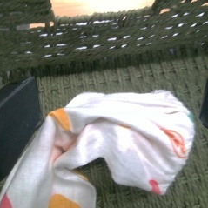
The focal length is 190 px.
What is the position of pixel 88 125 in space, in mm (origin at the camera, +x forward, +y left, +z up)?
(131, 11, -15)

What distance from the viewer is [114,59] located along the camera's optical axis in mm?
203

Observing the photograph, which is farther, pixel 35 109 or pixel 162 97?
pixel 162 97

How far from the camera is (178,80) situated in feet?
0.658

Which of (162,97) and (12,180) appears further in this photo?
(162,97)

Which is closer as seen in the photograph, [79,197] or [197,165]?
[79,197]

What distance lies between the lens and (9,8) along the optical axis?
0.126m

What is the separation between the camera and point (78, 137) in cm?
12.9

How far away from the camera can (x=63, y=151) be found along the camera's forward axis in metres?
0.137

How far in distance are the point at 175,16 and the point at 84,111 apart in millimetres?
115

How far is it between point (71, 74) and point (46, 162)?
3.86 inches

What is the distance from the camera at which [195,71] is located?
0.205 m

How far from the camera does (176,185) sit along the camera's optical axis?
16.6cm

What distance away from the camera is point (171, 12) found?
157 millimetres

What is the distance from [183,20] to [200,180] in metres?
0.145

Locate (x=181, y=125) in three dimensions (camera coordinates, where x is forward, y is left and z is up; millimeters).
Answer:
(142, -59, -16)
